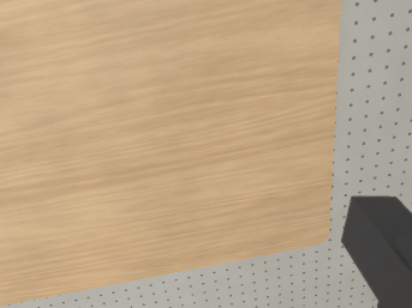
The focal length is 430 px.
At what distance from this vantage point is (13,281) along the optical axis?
31.1 cm

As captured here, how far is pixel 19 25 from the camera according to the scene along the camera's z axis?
0.736ft

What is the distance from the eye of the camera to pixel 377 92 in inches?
11.33

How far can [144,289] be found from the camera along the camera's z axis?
341 millimetres

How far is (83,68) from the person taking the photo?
0.242 meters

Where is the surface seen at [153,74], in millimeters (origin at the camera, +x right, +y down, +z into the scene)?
(-31, -46, 252)

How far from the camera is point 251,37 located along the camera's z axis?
0.253m

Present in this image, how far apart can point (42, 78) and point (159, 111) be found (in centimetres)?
7.1

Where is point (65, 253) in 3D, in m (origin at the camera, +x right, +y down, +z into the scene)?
(-0.104, 0.074, 0.307)

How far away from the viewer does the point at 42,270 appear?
31.1 cm

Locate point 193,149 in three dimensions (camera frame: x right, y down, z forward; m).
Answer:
(-0.009, -0.003, 0.282)

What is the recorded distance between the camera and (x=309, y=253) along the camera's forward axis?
35.1cm

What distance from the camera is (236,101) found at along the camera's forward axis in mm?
271
